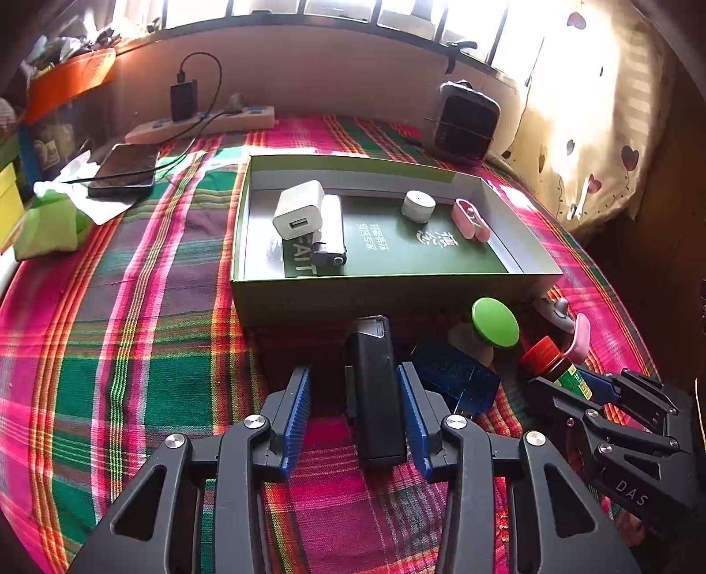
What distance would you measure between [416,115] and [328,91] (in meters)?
0.20

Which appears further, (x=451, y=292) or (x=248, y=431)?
(x=451, y=292)

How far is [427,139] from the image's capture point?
0.37m

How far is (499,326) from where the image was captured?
132mm

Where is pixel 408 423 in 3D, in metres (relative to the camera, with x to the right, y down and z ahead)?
(0.020, 0.045, 0.091)

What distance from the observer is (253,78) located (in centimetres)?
36.1

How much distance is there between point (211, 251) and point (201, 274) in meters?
0.02

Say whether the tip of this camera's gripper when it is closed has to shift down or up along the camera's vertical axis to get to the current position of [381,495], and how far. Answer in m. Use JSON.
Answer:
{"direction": "down", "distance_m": 0.051}

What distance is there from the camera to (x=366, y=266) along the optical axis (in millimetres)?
181

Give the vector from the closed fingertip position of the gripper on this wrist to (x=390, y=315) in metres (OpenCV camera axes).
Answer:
(0.022, -0.026, 0.025)

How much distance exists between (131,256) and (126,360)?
89mm

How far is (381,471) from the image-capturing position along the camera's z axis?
0.10m

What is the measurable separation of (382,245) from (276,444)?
0.16m

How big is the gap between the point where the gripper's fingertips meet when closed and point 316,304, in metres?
0.04

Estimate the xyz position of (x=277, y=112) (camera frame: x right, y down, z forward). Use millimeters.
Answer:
(-145, -362, 421)

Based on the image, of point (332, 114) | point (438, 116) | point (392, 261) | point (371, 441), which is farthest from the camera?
point (332, 114)

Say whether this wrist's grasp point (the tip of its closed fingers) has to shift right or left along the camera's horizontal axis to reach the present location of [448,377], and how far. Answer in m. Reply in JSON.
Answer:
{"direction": "right", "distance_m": 0.048}

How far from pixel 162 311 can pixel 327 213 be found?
0.438 feet

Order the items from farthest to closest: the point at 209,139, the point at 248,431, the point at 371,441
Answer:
the point at 209,139 > the point at 371,441 > the point at 248,431

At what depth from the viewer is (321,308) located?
0.445 feet

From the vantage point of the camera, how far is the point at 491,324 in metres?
0.13

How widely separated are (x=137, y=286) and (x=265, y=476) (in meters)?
0.15

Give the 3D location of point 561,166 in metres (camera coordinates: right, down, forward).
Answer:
(0.480, -0.306, 0.429)

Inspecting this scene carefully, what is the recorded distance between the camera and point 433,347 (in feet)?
0.44

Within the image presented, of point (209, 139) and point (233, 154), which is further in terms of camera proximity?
point (209, 139)

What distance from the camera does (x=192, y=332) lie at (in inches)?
5.04

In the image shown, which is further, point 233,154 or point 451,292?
point 233,154
